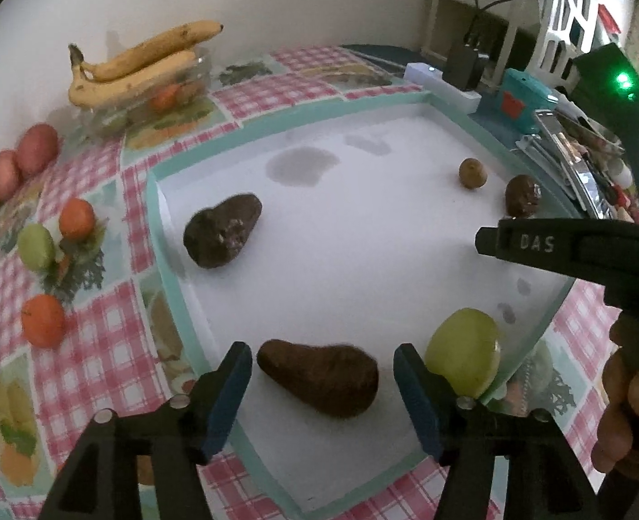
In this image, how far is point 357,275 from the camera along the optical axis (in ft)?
0.541

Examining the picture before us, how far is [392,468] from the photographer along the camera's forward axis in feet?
0.306

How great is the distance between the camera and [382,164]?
0.221 m

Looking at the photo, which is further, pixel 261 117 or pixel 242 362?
pixel 261 117

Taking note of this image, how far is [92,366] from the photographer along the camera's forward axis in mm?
125

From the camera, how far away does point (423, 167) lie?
8.79 inches

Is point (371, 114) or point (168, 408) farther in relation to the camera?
point (371, 114)

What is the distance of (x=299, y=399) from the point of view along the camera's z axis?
4.97 inches

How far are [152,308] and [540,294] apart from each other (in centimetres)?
27.5

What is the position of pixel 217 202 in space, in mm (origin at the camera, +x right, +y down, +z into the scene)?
(-75, -43, 192)

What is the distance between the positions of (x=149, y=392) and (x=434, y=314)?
0.172 m

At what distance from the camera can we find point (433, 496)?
9.8cm

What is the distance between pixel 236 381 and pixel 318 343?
59 millimetres

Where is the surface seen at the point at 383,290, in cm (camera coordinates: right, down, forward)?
(3.8, 1.8, 16.0)

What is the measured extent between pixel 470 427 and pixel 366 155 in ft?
0.707

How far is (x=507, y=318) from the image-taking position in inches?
6.02

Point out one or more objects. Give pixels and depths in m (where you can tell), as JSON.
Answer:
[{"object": "green apple", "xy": [462, 353], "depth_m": 0.108}, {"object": "checked tablecloth", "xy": [102, 317], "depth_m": 0.144}, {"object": "dark brown avocado", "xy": [319, 378], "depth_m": 0.108}, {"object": "white tray", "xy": [360, 262], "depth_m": 0.169}, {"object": "clear bowl", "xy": [178, 85]}, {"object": "small brown round fruit", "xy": [472, 172], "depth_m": 0.199}]

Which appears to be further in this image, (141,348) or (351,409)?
(141,348)
